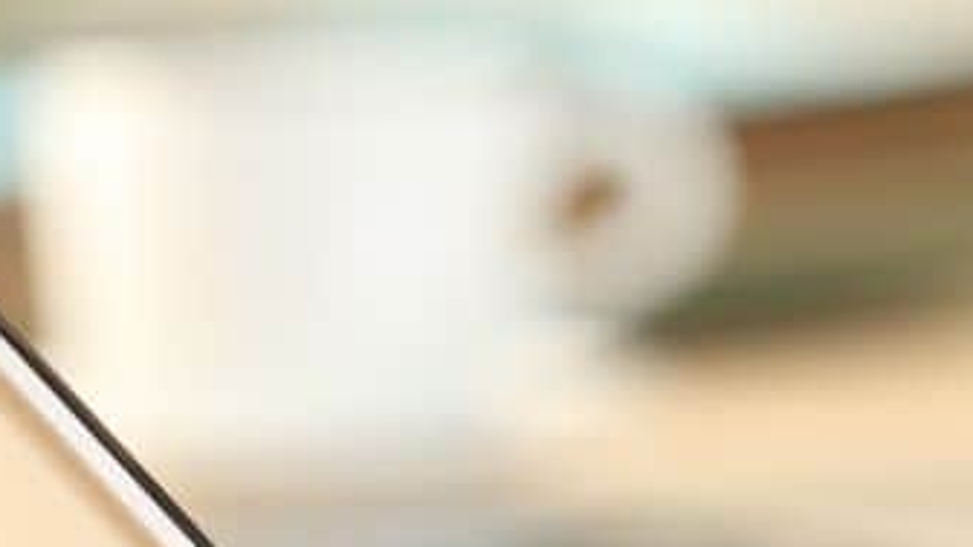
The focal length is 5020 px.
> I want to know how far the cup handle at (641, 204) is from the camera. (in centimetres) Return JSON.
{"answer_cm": 84.6}
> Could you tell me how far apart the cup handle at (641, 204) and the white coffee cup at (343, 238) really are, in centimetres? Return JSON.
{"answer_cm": 5.5}
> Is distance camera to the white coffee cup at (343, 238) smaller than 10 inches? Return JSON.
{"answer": false}
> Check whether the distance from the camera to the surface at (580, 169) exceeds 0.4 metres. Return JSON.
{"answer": true}
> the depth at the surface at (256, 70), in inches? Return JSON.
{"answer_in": 31.8}
